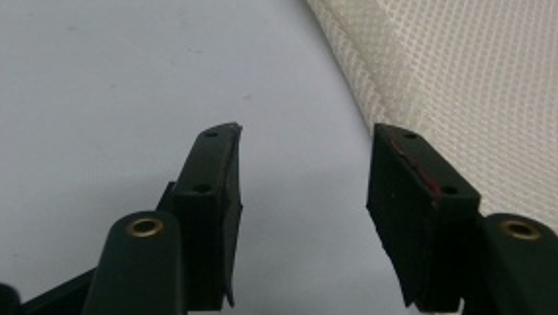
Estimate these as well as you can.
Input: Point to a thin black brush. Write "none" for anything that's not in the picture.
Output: none
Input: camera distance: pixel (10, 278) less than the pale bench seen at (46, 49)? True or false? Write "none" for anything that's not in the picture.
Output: true
